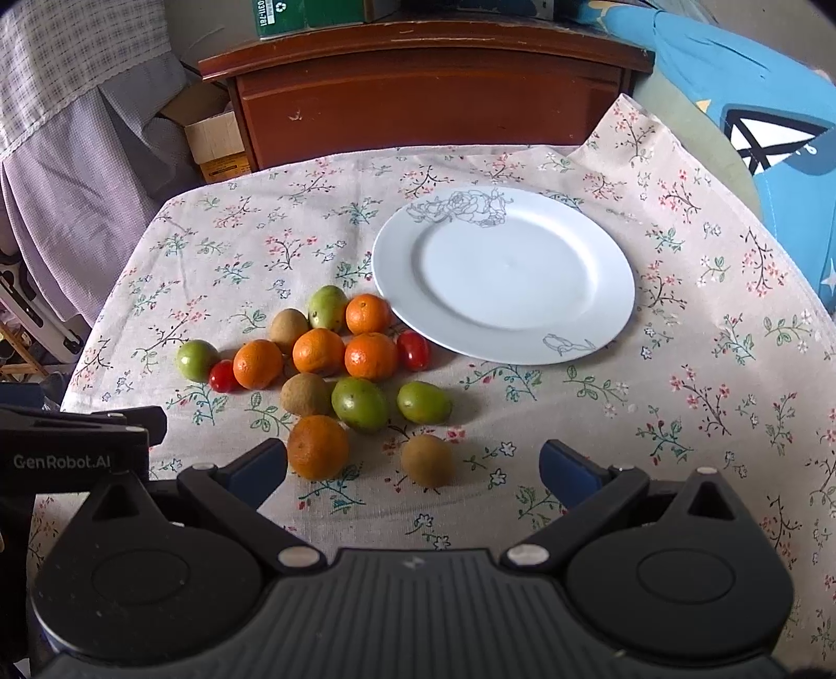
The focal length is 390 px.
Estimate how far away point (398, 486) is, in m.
0.20
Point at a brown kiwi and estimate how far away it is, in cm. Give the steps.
Location: (428, 463)
Endpoints: (427, 434), (427, 487)
Apparent span = 487 - 434 = 53 px
Physical span ≈ 2.6 cm
Distance from the camera = focal length · physical span / apparent span = 390 · 2.6 / 53 = 19.1 cm
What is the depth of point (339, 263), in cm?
29.9
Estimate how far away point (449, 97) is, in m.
0.35
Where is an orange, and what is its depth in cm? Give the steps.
Location: (317, 442)
Endpoints: (317, 414), (317, 480)
Apparent span = 480 - 414 = 66 px
Physical span ≈ 3.4 cm
Distance from the camera = focal length · physical span / apparent span = 390 · 3.4 / 66 = 20.1 cm
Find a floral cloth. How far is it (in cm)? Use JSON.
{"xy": [718, 373], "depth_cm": 22.1}
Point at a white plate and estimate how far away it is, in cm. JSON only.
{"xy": [500, 274], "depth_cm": 28.3}
